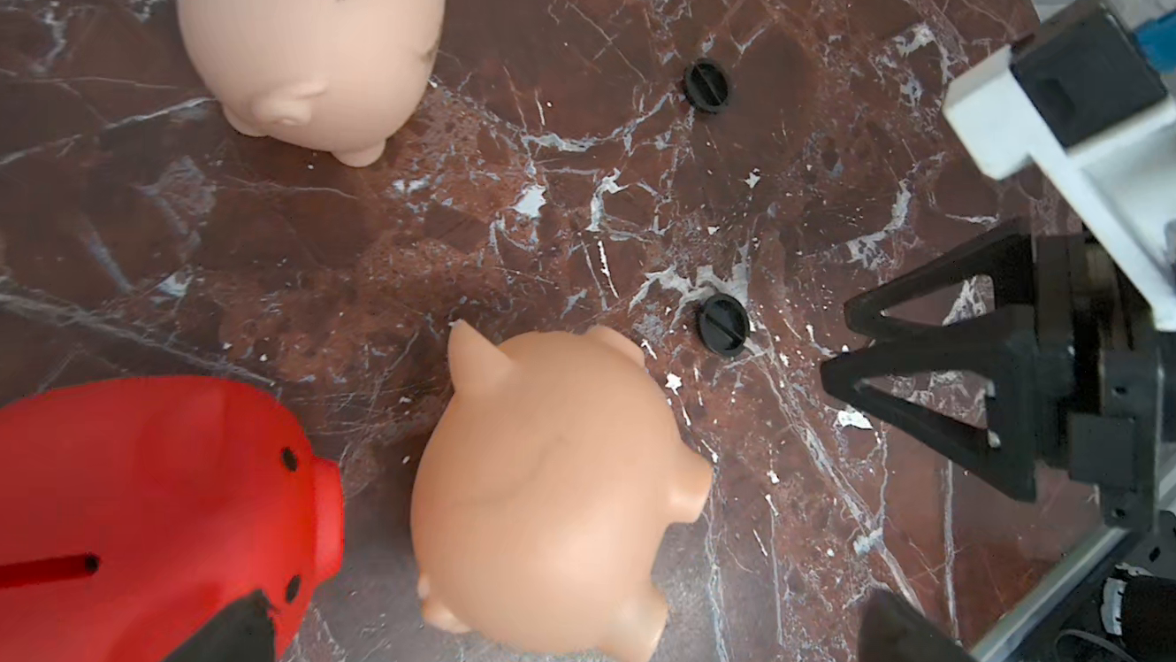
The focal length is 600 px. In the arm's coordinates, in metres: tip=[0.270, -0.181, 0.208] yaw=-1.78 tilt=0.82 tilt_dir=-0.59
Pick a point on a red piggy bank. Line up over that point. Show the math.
Red piggy bank: at (115, 506)
Where the gripper would land: (427, 540)
Offset right in the image ≈ -0.087 m
Offset up in the image ≈ 0.014 m
Image right, in the arm's axes = (cos(yaw), sin(yaw)) = (cos(-1.78), sin(-1.78)) = (-0.208, -0.978)
Image up, in the arm's axes = (-sin(yaw), cos(yaw)) = (0.978, -0.208)
Move = offset right × image right + offset up × image up = -0.087 × (-0.208, -0.978) + 0.014 × (0.978, -0.208) = (0.032, 0.082) m
Goal = tip + move = (0.270, -0.181) + (0.032, 0.082) = (0.302, -0.099) m
Distance to move = √(0.032² + 0.082²) = 0.088 m
Lined up already (within 0.02 m)? 0.088 ≥ 0.02, so no
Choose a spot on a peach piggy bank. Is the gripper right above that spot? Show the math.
Peach piggy bank: at (562, 473)
Where the gripper would land: (427, 540)
Offset right in the image ≈ 0.039 m
Offset up in the image ≈ 0.022 m
Image right, in the arm's axes = (cos(yaw), sin(yaw)) = (cos(-1.78), sin(-1.78)) = (-0.208, -0.978)
Image up, in the arm's axes = (-sin(yaw), cos(yaw)) = (0.978, -0.208)
Move = offset right × image right + offset up × image up = 0.039 × (-0.208, -0.978) + 0.022 × (0.978, -0.208) = (0.013, -0.043) m
Goal = tip + move = (0.270, -0.181) + (0.013, -0.043) = (0.283, -0.224) m
Distance to move = √(0.013² + (-0.043)²) = 0.045 m
Lined up (within 0.02 m)? 0.045 ≥ 0.02, so no
